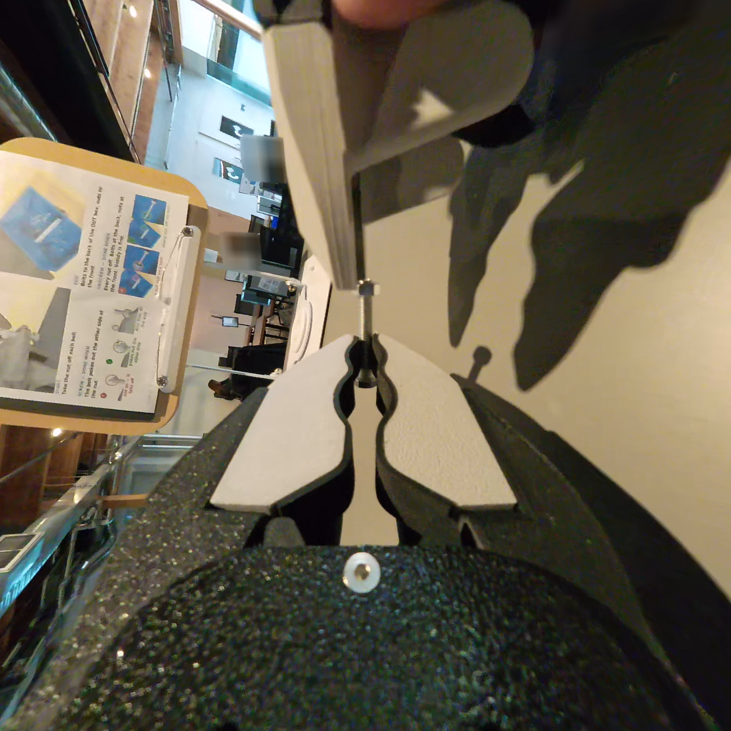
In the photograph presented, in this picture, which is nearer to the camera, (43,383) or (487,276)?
(487,276)

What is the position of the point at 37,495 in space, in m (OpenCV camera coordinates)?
(-4.304, 1.706, 4.024)

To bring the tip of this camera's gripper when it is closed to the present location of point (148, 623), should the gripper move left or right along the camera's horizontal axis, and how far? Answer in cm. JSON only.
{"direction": "left", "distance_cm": 3.1}

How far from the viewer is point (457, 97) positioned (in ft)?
0.230

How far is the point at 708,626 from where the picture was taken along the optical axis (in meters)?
0.072

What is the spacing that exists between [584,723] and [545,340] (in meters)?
0.106

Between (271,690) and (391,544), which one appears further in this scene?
(391,544)

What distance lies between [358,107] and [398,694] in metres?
0.105

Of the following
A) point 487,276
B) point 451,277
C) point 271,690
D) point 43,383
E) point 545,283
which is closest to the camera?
point 271,690

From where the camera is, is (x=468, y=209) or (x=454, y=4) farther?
(x=468, y=209)

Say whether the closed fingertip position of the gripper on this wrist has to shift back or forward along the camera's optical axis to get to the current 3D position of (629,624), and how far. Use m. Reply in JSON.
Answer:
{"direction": "back", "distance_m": 0.096}

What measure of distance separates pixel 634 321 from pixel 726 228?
0.029 metres

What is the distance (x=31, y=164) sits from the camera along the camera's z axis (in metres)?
0.356

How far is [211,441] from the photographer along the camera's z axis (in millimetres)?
77

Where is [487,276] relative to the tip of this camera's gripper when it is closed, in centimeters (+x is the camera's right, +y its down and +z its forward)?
(5.9, -3.4, 0.5)

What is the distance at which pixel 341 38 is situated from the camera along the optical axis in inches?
2.57

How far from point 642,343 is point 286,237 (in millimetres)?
2678

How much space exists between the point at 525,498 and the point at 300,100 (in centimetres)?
9.9

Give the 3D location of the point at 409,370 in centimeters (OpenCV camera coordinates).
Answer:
(1.5, 0.2, 10.5)

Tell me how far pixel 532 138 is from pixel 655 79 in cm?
4.4

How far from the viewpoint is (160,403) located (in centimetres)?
39.5

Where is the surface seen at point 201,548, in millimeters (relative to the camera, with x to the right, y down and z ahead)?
(-30, 34, 56)

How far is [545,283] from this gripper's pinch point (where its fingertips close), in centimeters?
7.8

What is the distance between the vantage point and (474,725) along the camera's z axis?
0.120 feet

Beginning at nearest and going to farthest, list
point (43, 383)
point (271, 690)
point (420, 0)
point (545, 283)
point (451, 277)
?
1. point (271, 690)
2. point (420, 0)
3. point (545, 283)
4. point (451, 277)
5. point (43, 383)

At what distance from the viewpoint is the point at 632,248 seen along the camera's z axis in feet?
0.318

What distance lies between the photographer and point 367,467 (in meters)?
0.221
